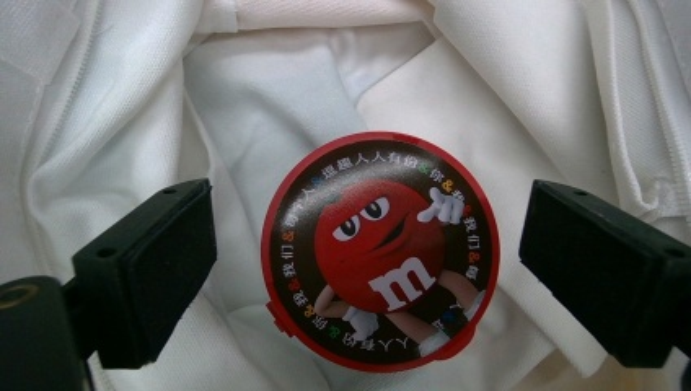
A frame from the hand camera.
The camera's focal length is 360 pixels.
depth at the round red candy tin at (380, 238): 9 centimetres
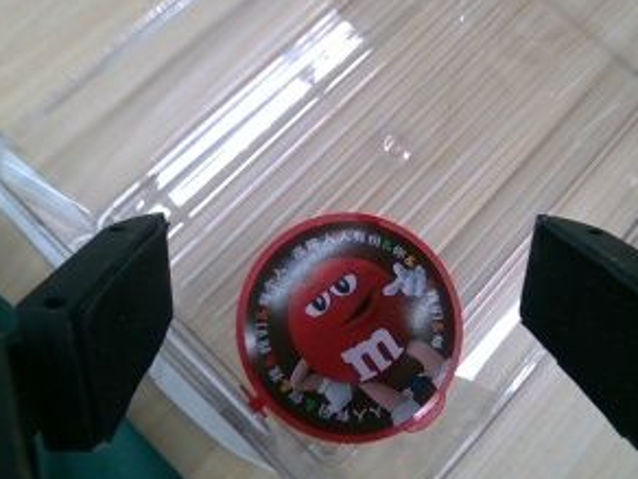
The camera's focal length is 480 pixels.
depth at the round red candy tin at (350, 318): 13 centimetres
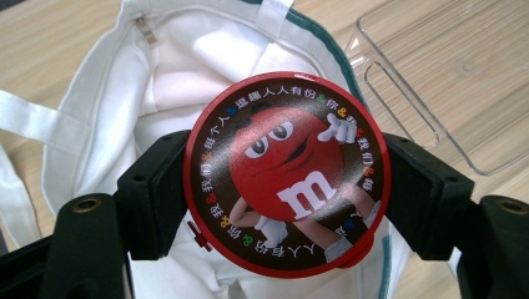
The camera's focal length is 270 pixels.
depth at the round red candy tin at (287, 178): 8 centimetres
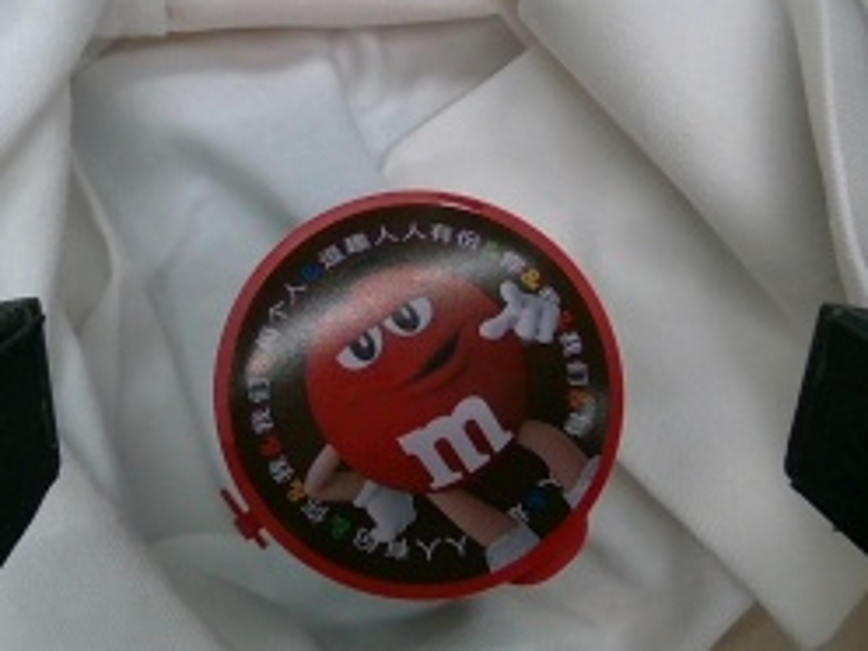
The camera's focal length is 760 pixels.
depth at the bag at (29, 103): 16 centimetres
